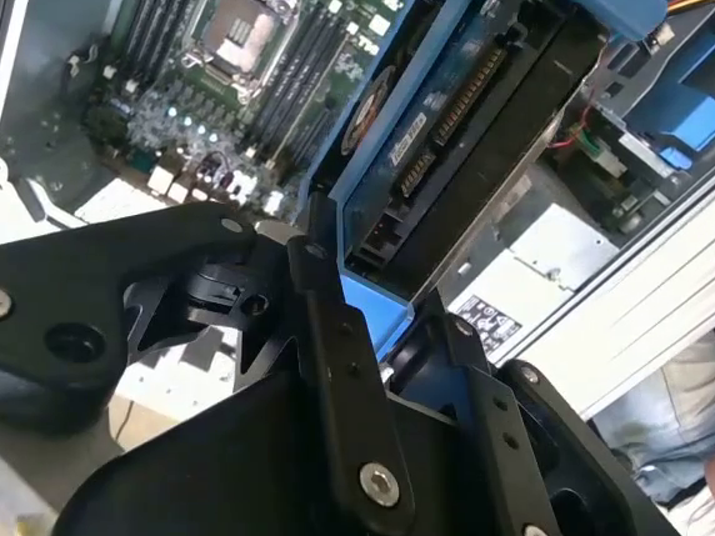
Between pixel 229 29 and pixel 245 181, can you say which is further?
pixel 245 181

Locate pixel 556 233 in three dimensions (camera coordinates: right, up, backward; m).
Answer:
(0.134, 0.024, -0.334)

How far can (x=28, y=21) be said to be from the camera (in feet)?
0.93

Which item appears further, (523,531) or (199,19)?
(199,19)

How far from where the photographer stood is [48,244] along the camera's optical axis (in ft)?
0.25

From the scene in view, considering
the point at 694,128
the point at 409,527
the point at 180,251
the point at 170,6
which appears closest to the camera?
the point at 409,527

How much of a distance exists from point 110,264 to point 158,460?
0.04m

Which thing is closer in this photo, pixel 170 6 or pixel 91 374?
pixel 91 374

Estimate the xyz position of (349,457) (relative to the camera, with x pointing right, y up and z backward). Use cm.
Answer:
(-0.1, -2.5, -6.5)

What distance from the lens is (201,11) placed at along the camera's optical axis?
0.40m

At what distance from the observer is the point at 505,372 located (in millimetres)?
114

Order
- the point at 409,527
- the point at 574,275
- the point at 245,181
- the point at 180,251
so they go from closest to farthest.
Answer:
the point at 409,527, the point at 180,251, the point at 574,275, the point at 245,181

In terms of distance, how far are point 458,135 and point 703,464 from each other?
3.321 ft

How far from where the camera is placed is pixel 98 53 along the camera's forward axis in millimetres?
412

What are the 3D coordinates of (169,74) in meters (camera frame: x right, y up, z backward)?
(-0.167, 0.172, -0.430)

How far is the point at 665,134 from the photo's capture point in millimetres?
309

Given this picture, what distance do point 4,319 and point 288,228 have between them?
0.07m

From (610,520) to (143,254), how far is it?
0.311 feet

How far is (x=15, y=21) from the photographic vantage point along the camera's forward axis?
0.901ft

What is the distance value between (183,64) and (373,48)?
0.17m

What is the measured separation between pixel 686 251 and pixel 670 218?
0.25m

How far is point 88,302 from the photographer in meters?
0.07

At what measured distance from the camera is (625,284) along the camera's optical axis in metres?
0.55
